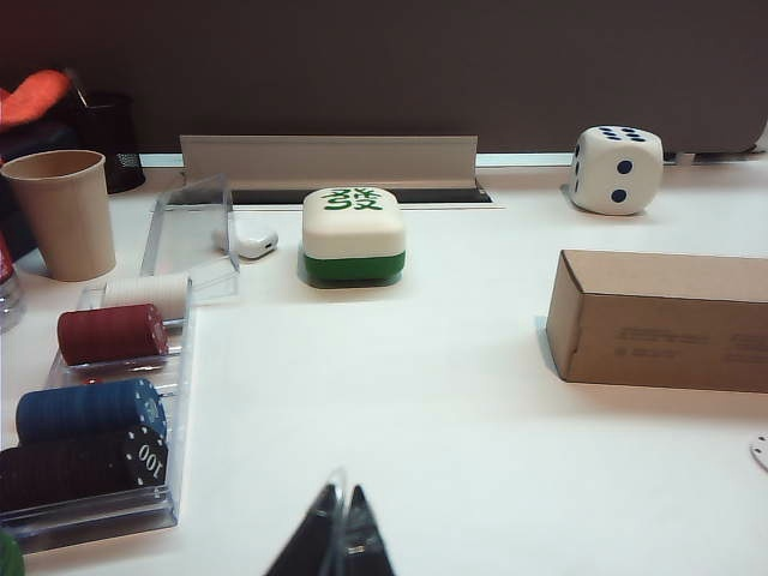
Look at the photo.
Q: Determine how far the end effector tips are from the brown rectangular box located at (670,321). Give it in mm. No need to be exact.
A: It measures 297 mm.
Q: How far does the dark red chip located at (102,335) lie from the point of view of this shot? Give it in mm. No need to be exact.
A: Roughly 333 mm.
Q: Which side would I find the dark red chip located at (102,335) on relative to my fingers, left or right?
A: I'm going with left.
